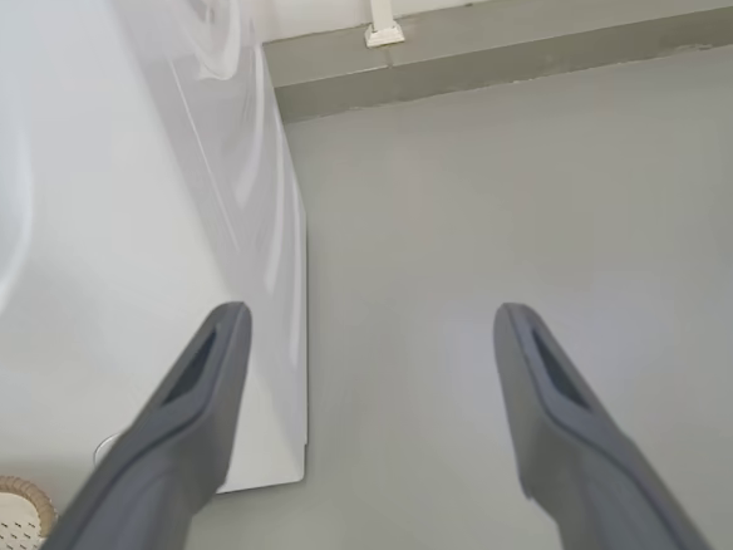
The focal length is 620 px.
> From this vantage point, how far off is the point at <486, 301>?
699 mm
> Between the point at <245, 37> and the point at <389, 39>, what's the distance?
575 mm
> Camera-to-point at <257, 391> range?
459 mm
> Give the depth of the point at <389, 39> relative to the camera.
1084 mm
